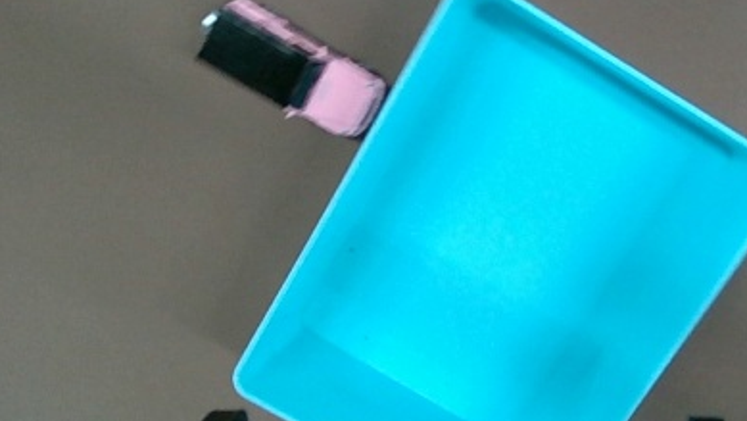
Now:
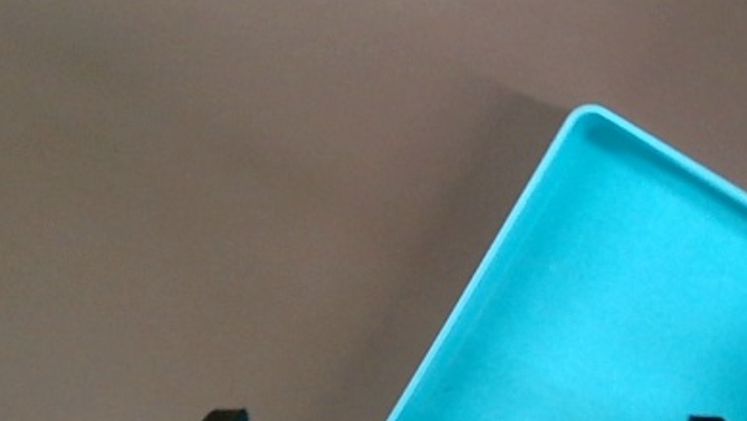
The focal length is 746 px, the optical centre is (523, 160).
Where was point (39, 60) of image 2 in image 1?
out of view
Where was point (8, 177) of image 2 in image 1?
out of view
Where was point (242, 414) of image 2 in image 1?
on the gripper
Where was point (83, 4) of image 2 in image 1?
out of view
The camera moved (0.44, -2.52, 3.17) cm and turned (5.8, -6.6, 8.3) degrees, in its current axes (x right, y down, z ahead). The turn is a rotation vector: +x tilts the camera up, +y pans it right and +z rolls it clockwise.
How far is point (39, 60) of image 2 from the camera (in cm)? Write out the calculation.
In image 1: out of view, so can't triangulate
Depth by eye ~ 52.3 cm
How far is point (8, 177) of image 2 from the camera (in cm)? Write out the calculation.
In image 1: out of view, so can't triangulate
Depth by eye ~ 53.3 cm
